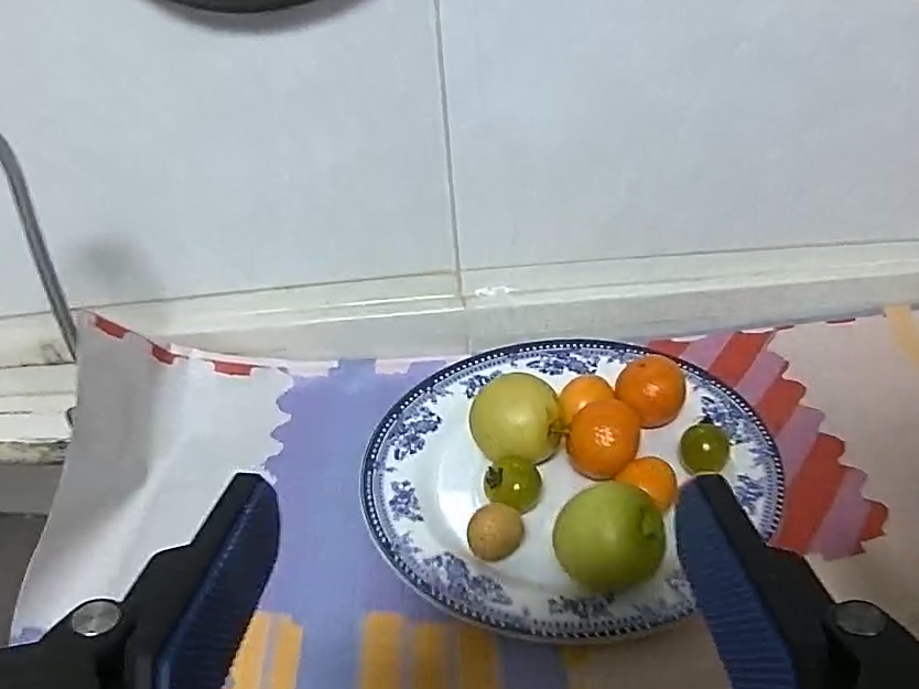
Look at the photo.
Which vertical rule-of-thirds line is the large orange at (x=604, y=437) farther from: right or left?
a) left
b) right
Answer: a
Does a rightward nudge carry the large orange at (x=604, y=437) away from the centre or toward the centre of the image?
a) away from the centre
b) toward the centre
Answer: a
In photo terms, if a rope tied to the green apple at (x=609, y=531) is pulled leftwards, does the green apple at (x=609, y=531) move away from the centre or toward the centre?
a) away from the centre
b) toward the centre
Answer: b
